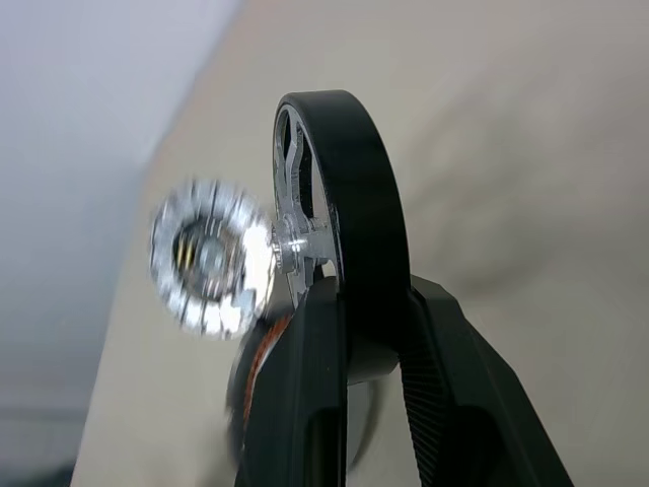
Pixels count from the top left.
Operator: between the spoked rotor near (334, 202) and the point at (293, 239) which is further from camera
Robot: The point at (293, 239) is farther.
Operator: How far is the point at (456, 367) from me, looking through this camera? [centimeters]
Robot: Around 6.4 centimeters.
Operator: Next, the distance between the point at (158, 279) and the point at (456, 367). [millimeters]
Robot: About 192 millimeters apart.
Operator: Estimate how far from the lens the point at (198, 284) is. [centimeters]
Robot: Around 21.6 centimeters.
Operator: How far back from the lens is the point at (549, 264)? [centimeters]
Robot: Its depth is about 14.2 centimeters.
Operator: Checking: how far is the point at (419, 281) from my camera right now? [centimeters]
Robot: About 8.4 centimeters from the camera.
